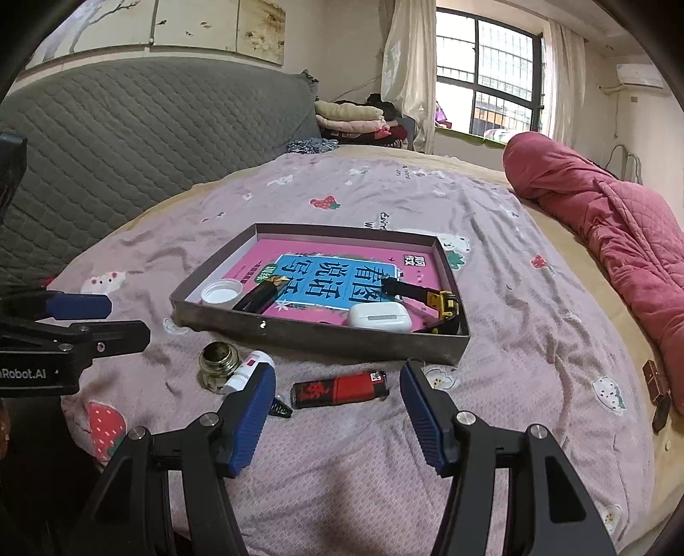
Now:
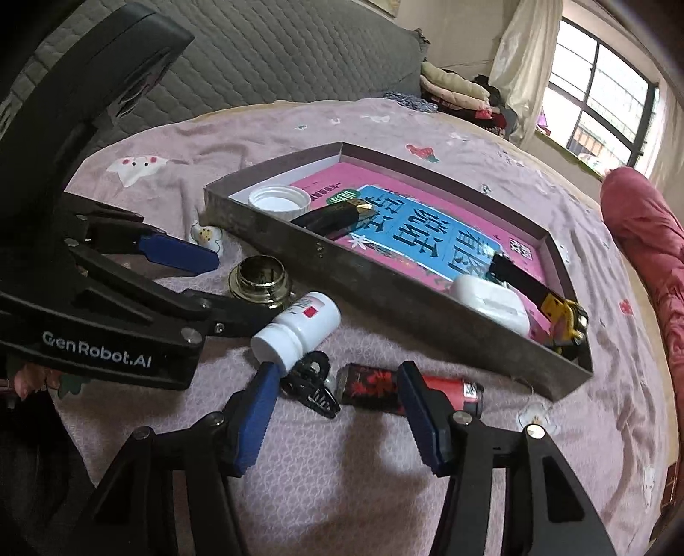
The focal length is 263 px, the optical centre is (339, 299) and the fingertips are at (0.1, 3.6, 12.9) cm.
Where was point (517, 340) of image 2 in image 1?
[400, 336]
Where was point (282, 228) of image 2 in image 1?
[228, 314]
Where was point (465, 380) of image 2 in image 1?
[371, 371]
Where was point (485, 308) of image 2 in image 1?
[371, 323]
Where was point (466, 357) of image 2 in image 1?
[371, 357]
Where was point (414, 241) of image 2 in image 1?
[321, 291]
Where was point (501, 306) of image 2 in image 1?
[383, 317]
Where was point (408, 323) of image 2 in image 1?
[325, 349]
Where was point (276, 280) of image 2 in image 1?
[227, 355]
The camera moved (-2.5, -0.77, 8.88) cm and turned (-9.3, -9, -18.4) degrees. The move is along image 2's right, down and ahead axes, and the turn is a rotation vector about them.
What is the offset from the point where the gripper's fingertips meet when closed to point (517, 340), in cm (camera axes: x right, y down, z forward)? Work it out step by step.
Same point in image 1: (400, 336)
Lens distortion: too large to triangulate
Estimated depth: about 11.4 cm
Right of the camera: about 9.4 cm
Down from the camera: about 2.2 cm
From the fingertips = (right, down, depth) - fingertips = (9.4, 2.2, 11.4) - (0.1, 3.6, 12.9) = (9.3, -1.4, -1.5) cm
If I closed now, would that point be between the fingertips? no
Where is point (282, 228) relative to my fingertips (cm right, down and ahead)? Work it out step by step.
Same point in image 1: (228, 314)
Lens distortion: too large to triangulate
Estimated depth: about 14.9 cm
Right of the camera: about -3.3 cm
Down from the camera: about -4.2 cm
From the fingertips = (right, down, depth) - fingertips = (-3.3, -4.2, 14.9) - (0.1, 3.6, 12.9) = (-3.4, -7.8, 2.0) cm
If I closed now, would that point be between the fingertips? no
